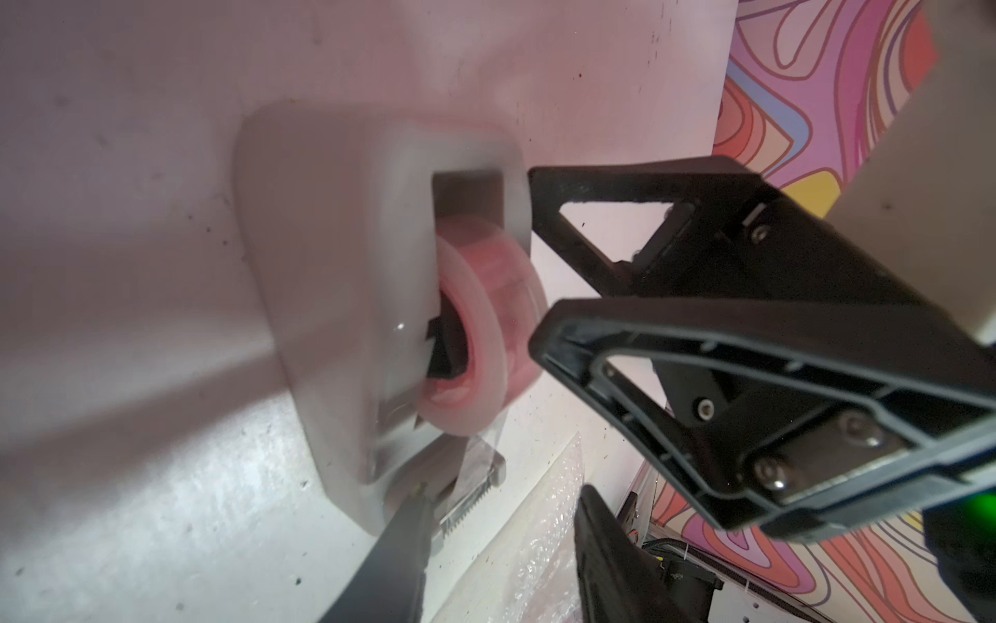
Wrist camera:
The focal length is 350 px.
1. Looking at this frame, how far are the fingertips from the tape roll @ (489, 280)? Use centimeters.
5.9
